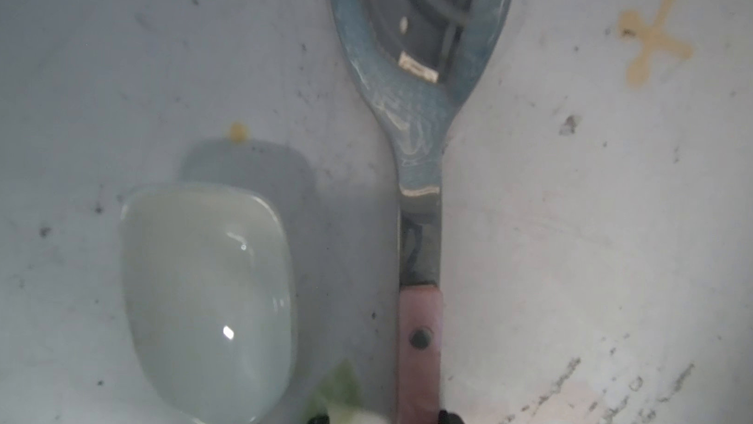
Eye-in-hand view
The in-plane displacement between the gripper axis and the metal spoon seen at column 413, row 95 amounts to 0 in to the right and 3 in up.
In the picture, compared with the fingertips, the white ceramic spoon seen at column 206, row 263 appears higher.
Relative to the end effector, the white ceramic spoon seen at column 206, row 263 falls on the left.
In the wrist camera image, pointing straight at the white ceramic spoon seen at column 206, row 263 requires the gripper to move up.
